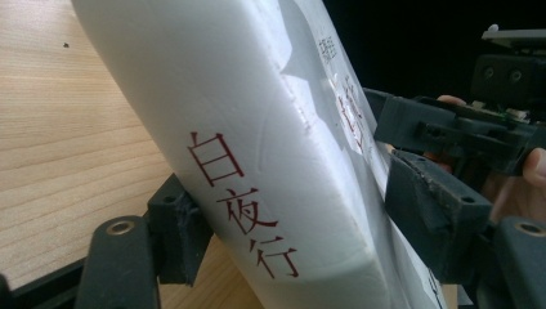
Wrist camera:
### Pixel x=453, y=214 or pixel x=228, y=292, farther from camera?
(A) pixel x=453, y=214 (B) pixel x=228, y=292
(B) pixel x=228, y=292

### I need to know which of pixel x=204, y=138 and pixel x=439, y=151 is farther from the camera.
(A) pixel x=204, y=138 (B) pixel x=439, y=151
(B) pixel x=439, y=151

### depth from camera for pixel x=28, y=192
(A) 122 mm (B) 84 mm
(A) 122 mm

### What's the camera depth reading for pixel x=285, y=140?
(A) 31 mm (B) 15 mm (C) 8 mm (D) 62 mm
(D) 62 mm

